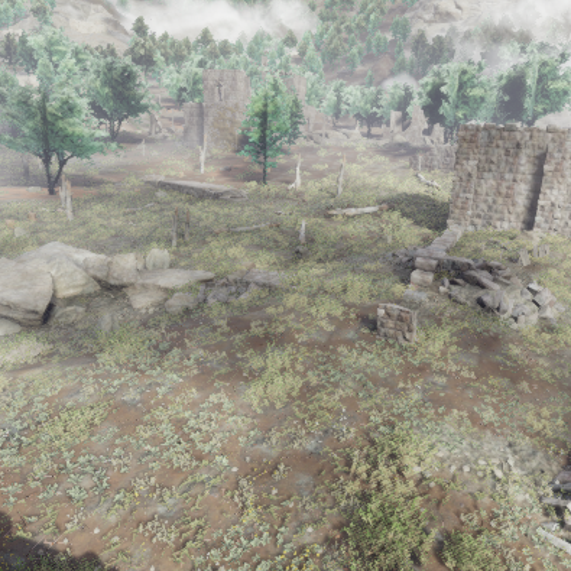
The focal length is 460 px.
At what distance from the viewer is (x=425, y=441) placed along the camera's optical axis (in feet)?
36.7

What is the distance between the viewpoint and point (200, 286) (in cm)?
2082

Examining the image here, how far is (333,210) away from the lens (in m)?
33.3

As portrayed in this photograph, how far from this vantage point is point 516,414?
483 inches

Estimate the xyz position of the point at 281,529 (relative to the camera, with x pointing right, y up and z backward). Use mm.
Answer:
(-33, -4835, -9372)

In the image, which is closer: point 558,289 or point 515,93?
point 558,289

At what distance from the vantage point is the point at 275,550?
9.08 meters

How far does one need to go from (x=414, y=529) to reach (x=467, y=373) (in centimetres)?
583

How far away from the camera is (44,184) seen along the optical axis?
51.8 m

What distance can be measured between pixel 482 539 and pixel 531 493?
1889 millimetres

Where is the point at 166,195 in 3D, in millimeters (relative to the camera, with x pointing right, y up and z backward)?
(-10746, 8395, -44604)

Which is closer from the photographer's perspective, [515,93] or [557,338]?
[557,338]

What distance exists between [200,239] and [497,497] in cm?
2356

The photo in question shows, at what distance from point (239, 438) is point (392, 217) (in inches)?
909

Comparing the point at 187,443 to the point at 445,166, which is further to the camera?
the point at 445,166

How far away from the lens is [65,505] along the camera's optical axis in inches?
398

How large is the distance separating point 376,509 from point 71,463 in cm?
680

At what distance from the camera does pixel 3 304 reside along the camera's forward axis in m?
19.0

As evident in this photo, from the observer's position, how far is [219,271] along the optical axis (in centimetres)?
2384

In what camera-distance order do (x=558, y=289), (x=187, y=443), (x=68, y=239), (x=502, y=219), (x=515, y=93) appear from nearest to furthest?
(x=187, y=443), (x=558, y=289), (x=502, y=219), (x=68, y=239), (x=515, y=93)

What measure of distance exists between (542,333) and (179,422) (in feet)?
40.7

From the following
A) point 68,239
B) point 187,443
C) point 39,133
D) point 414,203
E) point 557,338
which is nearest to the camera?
point 187,443

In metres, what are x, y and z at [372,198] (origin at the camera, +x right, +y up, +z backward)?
(6.56, 6.47, -33.70)
